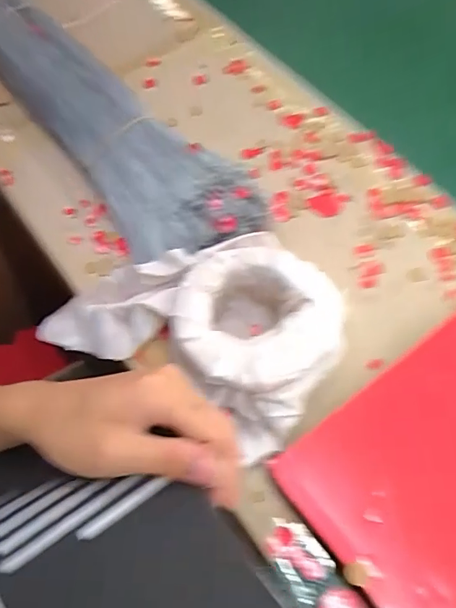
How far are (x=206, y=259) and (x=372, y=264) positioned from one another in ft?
0.53

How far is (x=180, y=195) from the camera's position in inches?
16.28

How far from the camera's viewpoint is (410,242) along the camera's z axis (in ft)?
1.42

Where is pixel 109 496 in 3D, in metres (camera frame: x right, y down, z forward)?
(-0.064, 0.104, 0.238)

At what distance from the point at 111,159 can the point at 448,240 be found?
1.065 feet

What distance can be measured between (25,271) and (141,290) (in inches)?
23.32

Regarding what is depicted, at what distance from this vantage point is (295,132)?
0.50m

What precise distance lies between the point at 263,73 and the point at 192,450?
469 millimetres

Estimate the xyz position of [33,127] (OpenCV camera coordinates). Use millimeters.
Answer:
(-215, -195, 517)

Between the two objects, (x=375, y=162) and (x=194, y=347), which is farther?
(x=375, y=162)

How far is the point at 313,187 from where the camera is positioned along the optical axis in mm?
476

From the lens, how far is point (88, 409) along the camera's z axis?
0.759 feet

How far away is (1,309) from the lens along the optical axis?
88.0cm

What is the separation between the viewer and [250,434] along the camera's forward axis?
1.142 ft

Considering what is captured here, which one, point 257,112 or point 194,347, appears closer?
point 194,347

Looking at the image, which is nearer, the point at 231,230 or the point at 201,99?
the point at 231,230

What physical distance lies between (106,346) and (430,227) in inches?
12.41

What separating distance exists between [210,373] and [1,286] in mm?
706

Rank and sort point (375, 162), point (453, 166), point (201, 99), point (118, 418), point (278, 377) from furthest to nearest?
point (453, 166) > point (201, 99) > point (375, 162) > point (278, 377) > point (118, 418)

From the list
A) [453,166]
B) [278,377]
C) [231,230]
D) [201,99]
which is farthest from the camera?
[453,166]

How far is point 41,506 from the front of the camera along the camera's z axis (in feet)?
0.81

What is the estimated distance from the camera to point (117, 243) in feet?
1.44

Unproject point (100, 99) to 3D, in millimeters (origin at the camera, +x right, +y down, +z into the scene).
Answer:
(-127, -201, 467)
